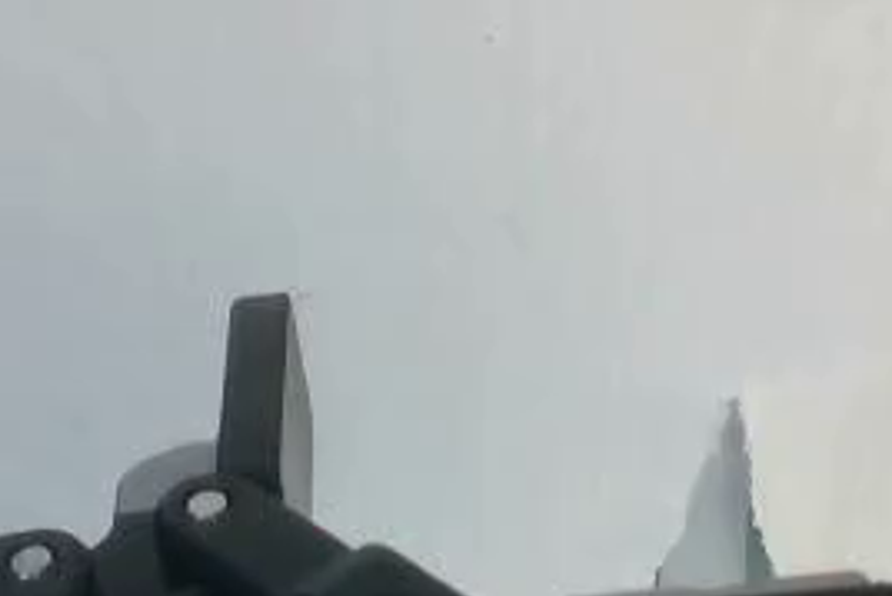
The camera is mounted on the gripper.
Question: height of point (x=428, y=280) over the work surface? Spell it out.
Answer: Zero centimetres

